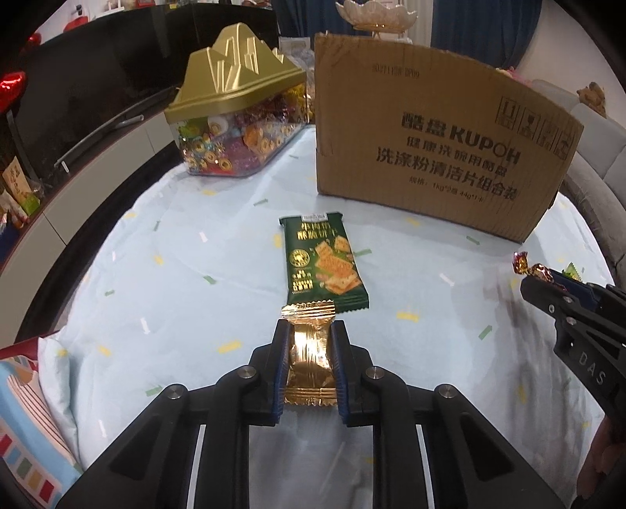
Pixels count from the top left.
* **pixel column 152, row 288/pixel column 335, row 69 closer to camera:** pixel column 335, row 69
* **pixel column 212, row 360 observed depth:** 13 cm
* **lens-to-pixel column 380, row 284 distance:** 16 cm
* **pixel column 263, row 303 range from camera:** 16 cm
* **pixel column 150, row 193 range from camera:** 25 cm
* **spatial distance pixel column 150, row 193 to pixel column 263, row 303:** 24 cm
